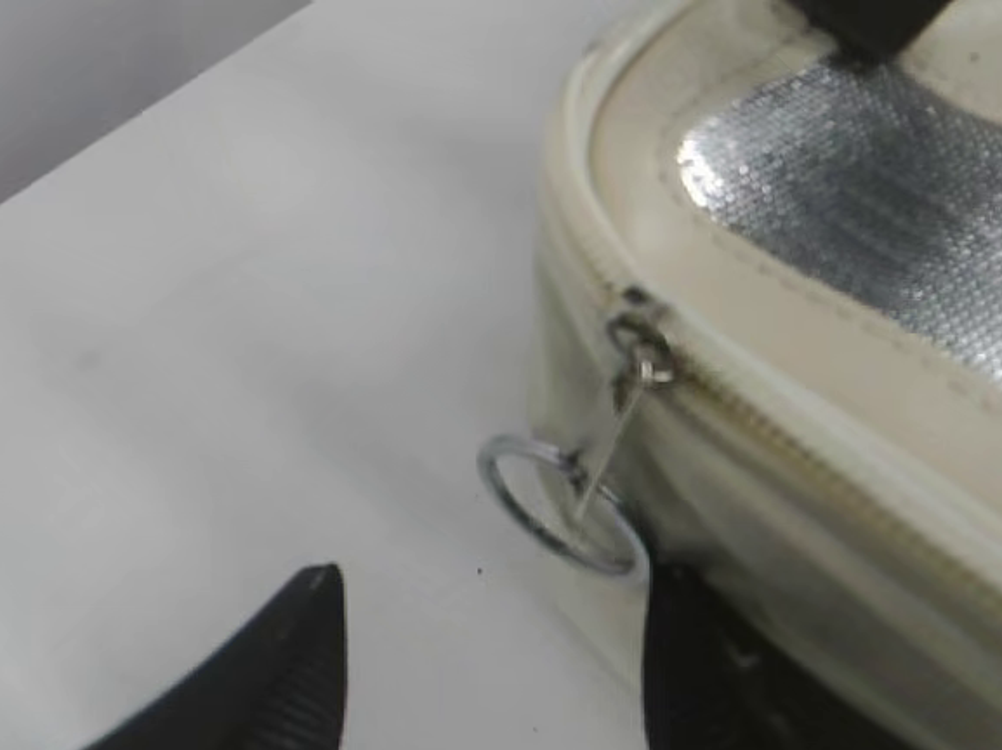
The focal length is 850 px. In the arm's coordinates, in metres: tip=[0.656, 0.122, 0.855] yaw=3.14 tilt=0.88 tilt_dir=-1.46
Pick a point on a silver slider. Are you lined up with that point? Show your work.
Silver slider: pixel (636, 348)
Going straight down, the gripper lands at: (542, 731)
Offset right in the image: about 0.020 m
Offset up in the image: about 0.022 m
Image right, in the arm's axes = (cos(yaw), sin(yaw)) = (cos(3.14), sin(3.14)) = (-1.000, 0.002)
Image up, in the arm's axes = (-sin(yaw), cos(yaw)) = (-0.002, -1.000)
Move = offset right * image right + offset up * image up = 0.020 * (-1.000, 0.002) + 0.022 * (-0.002, -1.000) = (-0.020, -0.022) m
Target = tip + move = (0.656, 0.122) + (-0.020, -0.022) = (0.636, 0.100) m
Length of the move = sqrt((-0.020)^2 + (-0.022)^2) = 0.030 m
Lined up (within 0.02 m)? 0.030 >= 0.02, so no
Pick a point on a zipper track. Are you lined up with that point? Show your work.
Zipper track: pixel (804, 464)
Going straight down, the gripper lands at: (542, 731)
Offset right in the image: about 0.035 m
Offset up in the image: about 0.007 m
Image right, in the arm's axes = (cos(yaw), sin(yaw)) = (cos(3.14), sin(3.14)) = (-1.000, 0.002)
Image up, in the arm's axes = (-sin(yaw), cos(yaw)) = (-0.002, -1.000)
Move = offset right * image right + offset up * image up = 0.035 * (-1.000, 0.002) + 0.007 * (-0.002, -1.000) = (-0.035, -0.007) m
Target = tip + move = (0.656, 0.122) + (-0.035, -0.007) = (0.621, 0.115) m
Length of the move = sqrt((-0.035)^2 + (-0.007)^2) = 0.036 m
Lined up (within 0.02 m)? 0.036 >= 0.02, so no
